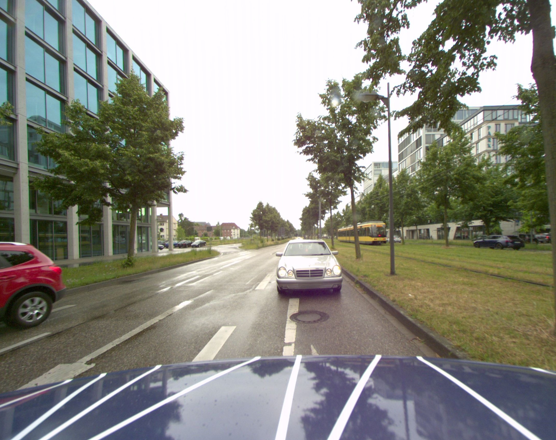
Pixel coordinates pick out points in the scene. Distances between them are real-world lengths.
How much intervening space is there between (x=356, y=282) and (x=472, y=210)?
32.8 meters

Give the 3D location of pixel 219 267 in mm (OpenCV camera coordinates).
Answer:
(-3213, 2769, 13591)

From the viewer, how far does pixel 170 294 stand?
748 cm

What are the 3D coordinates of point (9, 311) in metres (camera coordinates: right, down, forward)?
(-4.63, 1.61, 4.45)

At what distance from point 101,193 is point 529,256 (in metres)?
25.0

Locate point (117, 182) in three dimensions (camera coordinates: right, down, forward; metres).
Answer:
(-8.40, -1.90, 13.54)

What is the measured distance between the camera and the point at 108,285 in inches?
373

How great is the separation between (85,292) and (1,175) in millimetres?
18148

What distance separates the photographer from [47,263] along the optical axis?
5356mm

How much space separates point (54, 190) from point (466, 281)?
18137 mm

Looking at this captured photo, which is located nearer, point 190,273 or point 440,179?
point 190,273

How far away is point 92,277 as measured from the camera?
10823mm

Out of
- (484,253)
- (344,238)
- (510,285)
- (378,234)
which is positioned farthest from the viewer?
(344,238)

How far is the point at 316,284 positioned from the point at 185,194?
508 inches

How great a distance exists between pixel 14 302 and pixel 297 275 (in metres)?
5.40

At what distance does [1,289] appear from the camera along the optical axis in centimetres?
440

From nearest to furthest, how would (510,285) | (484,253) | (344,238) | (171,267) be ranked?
1. (510,285)
2. (171,267)
3. (484,253)
4. (344,238)

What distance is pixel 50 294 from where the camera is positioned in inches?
204

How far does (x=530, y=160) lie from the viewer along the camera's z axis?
14431 millimetres

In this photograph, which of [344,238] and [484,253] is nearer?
[484,253]

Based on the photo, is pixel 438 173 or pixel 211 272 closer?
pixel 211 272

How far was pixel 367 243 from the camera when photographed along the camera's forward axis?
30557 millimetres

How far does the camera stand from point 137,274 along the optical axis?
11.7m
